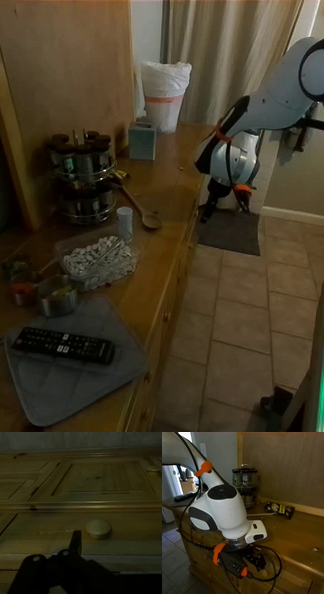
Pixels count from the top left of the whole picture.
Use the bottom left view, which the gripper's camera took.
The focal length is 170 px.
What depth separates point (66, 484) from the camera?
516 millimetres

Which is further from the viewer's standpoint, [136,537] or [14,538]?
[14,538]

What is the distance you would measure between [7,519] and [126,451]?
61.9 centimetres

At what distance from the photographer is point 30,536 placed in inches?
12.46

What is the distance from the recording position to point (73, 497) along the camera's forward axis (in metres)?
0.430

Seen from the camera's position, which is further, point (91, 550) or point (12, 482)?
point (12, 482)

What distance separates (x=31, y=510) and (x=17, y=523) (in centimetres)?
5.3

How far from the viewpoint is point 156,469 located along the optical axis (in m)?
0.531

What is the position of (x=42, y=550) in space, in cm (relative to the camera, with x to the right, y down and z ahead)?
(-6.3, 6.3, 28.1)

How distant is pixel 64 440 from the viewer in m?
0.845

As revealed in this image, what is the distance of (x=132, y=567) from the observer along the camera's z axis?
23.0cm

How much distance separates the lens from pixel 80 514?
365 mm

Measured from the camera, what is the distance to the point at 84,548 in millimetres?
272

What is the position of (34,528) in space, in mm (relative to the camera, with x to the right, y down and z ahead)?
(-93, 31, 338)

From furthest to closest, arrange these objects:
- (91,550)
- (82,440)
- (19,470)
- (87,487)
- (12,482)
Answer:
(82,440) > (19,470) > (12,482) > (87,487) > (91,550)

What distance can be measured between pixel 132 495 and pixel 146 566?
223mm

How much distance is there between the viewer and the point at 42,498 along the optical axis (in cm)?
44.2

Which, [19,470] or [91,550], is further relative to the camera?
[19,470]

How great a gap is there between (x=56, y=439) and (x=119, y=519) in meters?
0.676

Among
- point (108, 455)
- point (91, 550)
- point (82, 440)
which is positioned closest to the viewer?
point (91, 550)

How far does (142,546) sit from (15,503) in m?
0.311

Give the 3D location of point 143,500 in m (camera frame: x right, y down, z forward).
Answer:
(0.147, -0.030, 0.381)

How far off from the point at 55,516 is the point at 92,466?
13.85 inches
